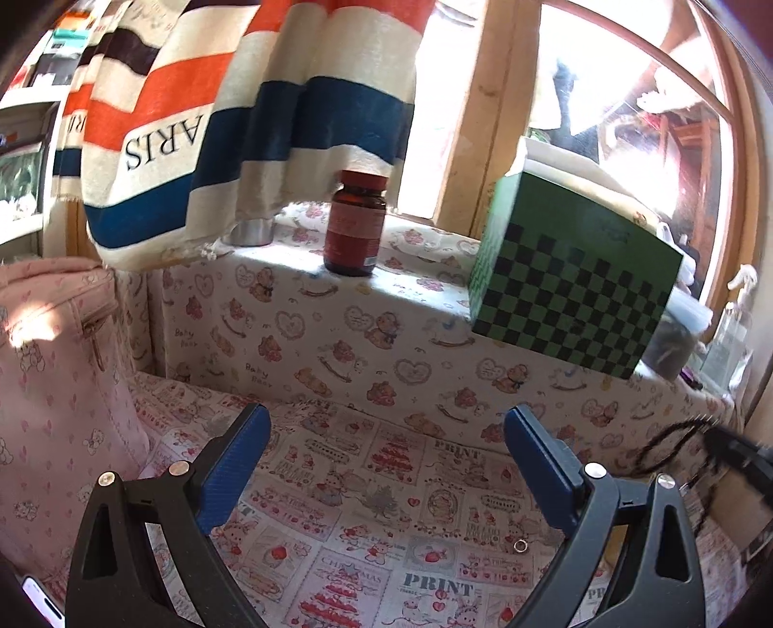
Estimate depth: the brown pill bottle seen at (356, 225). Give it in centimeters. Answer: 26 centimeters
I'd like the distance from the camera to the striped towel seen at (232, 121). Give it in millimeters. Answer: 165 millimeters
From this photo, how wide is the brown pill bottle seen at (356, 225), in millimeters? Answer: 52 millimeters
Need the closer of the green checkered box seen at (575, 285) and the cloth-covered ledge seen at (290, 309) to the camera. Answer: the green checkered box
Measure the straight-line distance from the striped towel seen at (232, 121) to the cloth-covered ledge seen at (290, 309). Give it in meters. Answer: 0.19 meters
